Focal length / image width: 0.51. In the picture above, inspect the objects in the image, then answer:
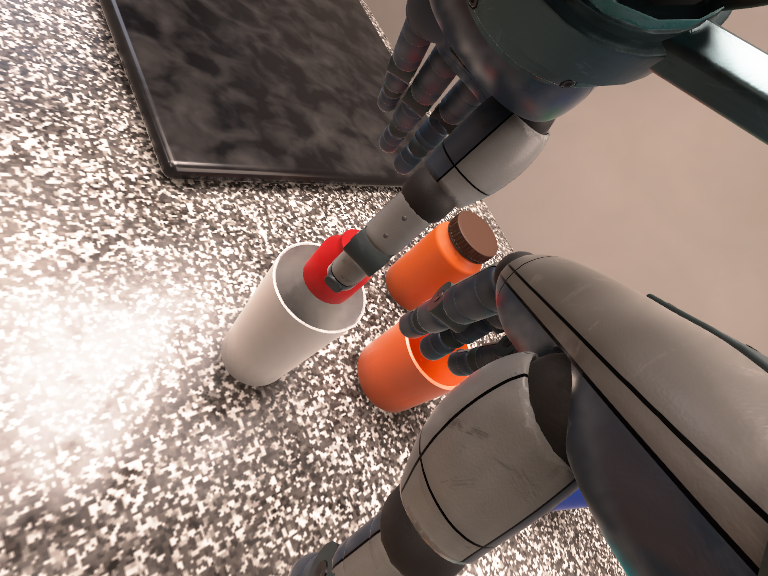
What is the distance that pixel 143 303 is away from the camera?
357 mm

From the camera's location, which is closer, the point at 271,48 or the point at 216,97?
the point at 216,97

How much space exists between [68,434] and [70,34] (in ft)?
1.421

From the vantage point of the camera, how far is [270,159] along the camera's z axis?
495 mm

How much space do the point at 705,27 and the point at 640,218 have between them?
38.72 inches

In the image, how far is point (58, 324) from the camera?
0.314 meters

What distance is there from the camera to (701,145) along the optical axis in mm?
822

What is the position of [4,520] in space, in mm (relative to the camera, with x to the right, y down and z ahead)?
(-233, 143, 250)

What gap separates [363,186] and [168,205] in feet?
0.953

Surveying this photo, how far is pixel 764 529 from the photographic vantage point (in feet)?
0.143

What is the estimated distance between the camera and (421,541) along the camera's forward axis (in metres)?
0.088

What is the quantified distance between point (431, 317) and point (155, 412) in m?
0.266

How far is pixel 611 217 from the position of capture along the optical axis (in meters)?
0.957

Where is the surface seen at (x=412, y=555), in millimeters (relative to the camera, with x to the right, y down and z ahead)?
(6, 58, 88)

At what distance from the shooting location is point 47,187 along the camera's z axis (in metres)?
0.357

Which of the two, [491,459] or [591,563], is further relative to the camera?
[591,563]

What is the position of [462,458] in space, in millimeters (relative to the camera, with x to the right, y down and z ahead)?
(15, 34, 80)

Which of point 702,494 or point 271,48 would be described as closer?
point 702,494

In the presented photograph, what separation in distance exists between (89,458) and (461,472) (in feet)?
1.035

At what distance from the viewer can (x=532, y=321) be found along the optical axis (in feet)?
0.307

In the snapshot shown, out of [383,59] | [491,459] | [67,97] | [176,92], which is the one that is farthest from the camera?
[383,59]

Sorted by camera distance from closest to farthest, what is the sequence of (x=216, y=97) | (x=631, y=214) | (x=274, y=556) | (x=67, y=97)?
(x=274, y=556) < (x=67, y=97) < (x=216, y=97) < (x=631, y=214)

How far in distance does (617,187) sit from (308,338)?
0.920 m
